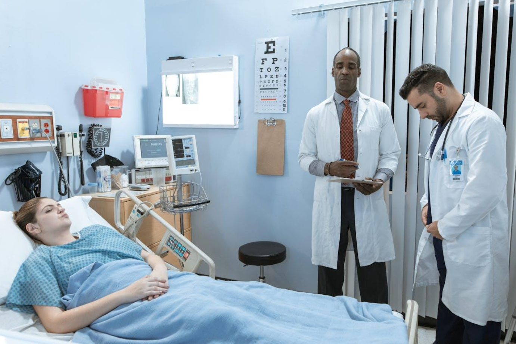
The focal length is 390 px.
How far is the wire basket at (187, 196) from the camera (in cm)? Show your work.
Endpoints: (159, 205), (207, 196)
Actual size: about 34.2 cm
Size in the image = sqrt((207 - 159)^2 + (205 - 196)^2) = 49 px
Distance = focal length * actual size / size in the image = 390 * 34.2 / 49 = 272.2 cm
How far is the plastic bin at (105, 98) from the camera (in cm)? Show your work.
Endpoints: (82, 97), (123, 97)
Actual size: about 29.2 cm
Size in the image = 123 - 82 = 41 px
Distance = focal length * actual size / size in the image = 390 * 29.2 / 41 = 277.8 cm
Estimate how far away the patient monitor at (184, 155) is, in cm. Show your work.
Endpoints: (180, 135), (185, 174)
Actual size: about 27.6 cm
Size in the image = sqrt((185 - 180)^2 + (174 - 135)^2) = 39 px
Distance = focal length * actual size / size in the image = 390 * 27.6 / 39 = 276.0 cm
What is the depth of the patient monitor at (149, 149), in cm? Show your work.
Endpoints: (133, 152), (167, 152)
Actual size: about 26.4 cm
Size in the image = 167 - 133 = 34 px
Distance = focal length * actual size / size in the image = 390 * 26.4 / 34 = 302.8 cm
